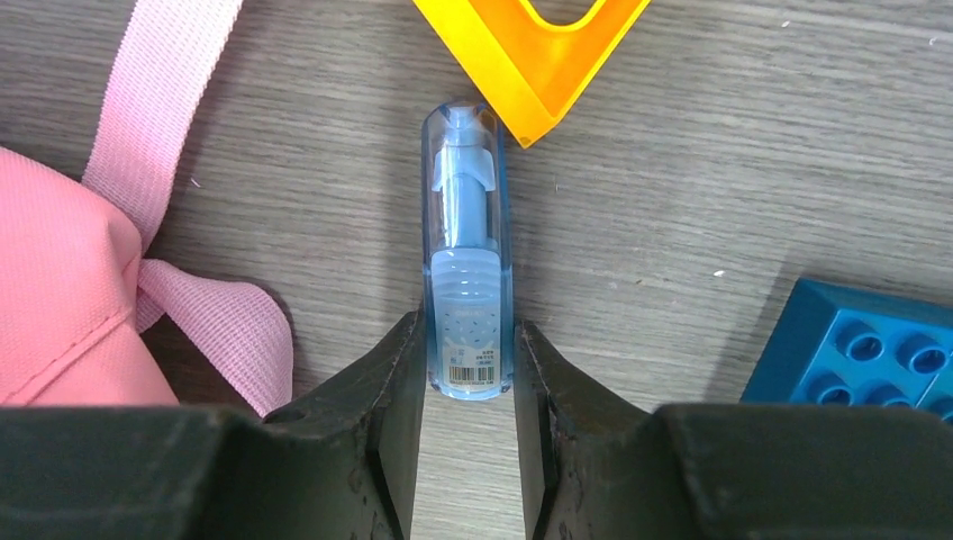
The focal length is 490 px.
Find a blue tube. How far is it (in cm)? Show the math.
Position in the image: (468, 261)
Edge pixels: (459, 102), (473, 400)
Span in the image = sqrt((473 - 459)^2 + (400 - 102)^2) = 298 px
True span ≈ 8.1 cm
Distance from the camera = focal length * true span / span in the image = 490 * 8.1 / 298 = 13.3 cm
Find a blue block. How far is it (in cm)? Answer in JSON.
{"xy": [859, 349], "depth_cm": 12.2}
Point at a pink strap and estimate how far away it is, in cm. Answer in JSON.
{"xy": [229, 317], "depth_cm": 14.2}
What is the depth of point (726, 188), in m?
0.130
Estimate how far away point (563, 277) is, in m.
0.143
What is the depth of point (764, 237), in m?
0.134
